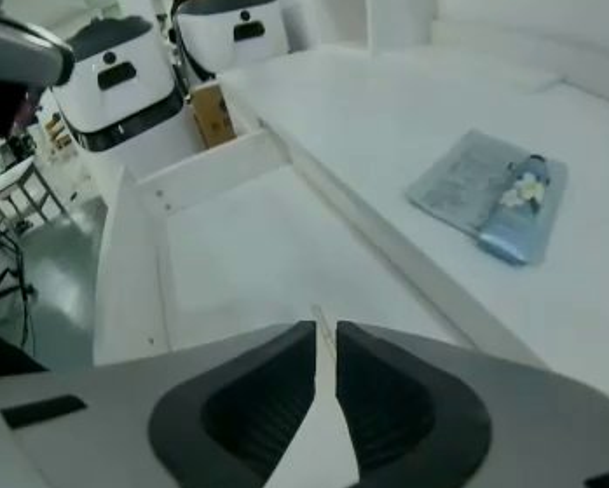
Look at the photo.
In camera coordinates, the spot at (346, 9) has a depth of 25.0 inches.
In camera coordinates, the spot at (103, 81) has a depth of 31.8 inches.
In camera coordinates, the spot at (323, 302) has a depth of 12.2 inches.
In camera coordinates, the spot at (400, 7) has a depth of 18.8 inches.
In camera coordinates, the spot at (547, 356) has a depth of 4.5 inches.
